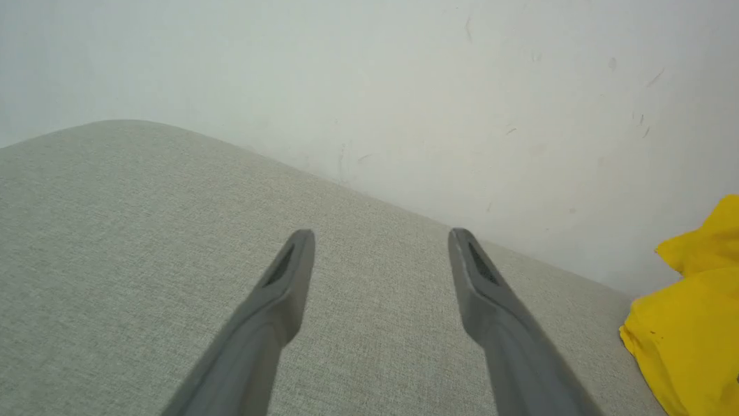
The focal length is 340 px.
- For this image, determine the depth of the point at (x=345, y=391).
A) 7 centimeters B) 20 centimeters C) 12 centimeters D) 35 centimeters
- B) 20 centimeters
- For this image, determine the depth of the white wall seen at (x=368, y=52).
A) 49 centimeters B) 25 centimeters C) 12 centimeters
- A) 49 centimeters
- For this image, determine the depth of the point at (x=495, y=154).
A) 52 centimeters B) 37 centimeters C) 26 centimeters
- A) 52 centimeters
- For this image, determine the depth of the point at (x=368, y=401).
A) 6 centimeters B) 20 centimeters C) 11 centimeters D) 38 centimeters
- B) 20 centimeters
- For this image, determine the depth of the point at (x=96, y=33).
A) 36 centimeters B) 57 centimeters
- B) 57 centimeters
